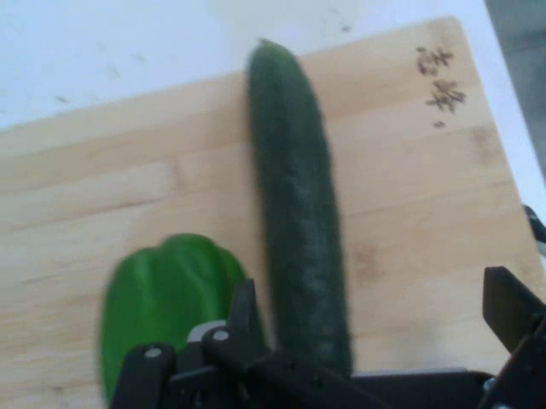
How far is the spot at pixel (428,230) from me, looking through this camera in cm? Answer in a sentence. Answer: The range from the camera to the spot at pixel (428,230) is 26.7 centimetres.
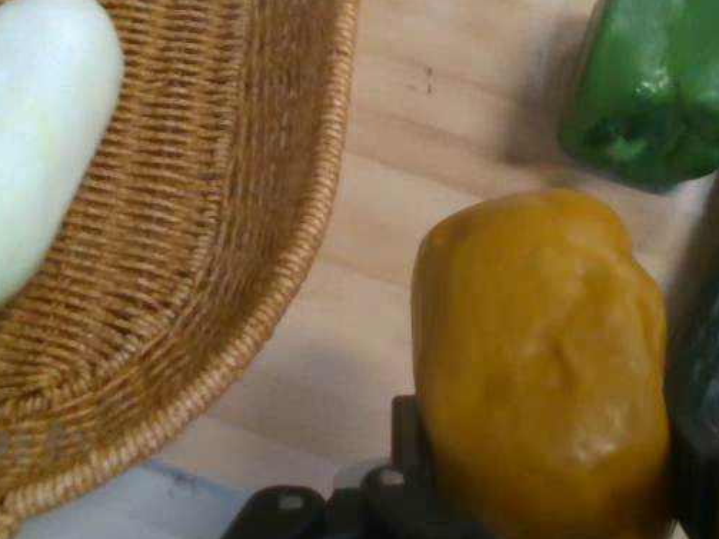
How far is the spot at pixel (323,127) from me, looking through this camera in cm? Answer in a sentence. Answer: The range from the camera to the spot at pixel (323,127) is 28.0 centimetres.
